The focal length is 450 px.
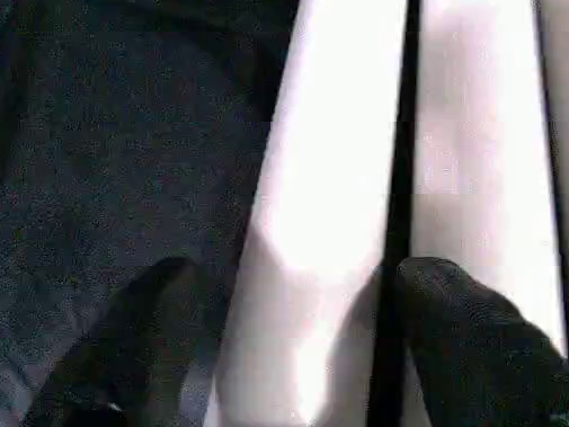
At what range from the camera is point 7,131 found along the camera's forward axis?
15.9 centimetres

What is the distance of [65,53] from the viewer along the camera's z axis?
17.1cm

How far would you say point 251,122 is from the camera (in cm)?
16.7

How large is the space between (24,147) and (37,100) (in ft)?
0.06

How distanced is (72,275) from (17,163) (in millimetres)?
47

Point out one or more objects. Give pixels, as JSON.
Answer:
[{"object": "outermost leg", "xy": [336, 163]}]

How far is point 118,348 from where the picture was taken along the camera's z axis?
0.224ft

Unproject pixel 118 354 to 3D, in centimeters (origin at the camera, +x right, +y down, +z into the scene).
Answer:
(-2.6, 2.2, 6.7)

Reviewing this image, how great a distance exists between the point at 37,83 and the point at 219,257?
0.319 ft

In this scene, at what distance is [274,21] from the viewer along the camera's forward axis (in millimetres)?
182

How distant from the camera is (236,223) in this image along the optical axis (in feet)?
0.51

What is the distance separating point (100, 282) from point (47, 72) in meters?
0.09

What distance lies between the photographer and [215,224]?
15.4 centimetres

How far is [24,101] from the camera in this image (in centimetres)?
16.3

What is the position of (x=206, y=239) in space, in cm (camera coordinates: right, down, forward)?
(-2.7, 0.9, 15.2)
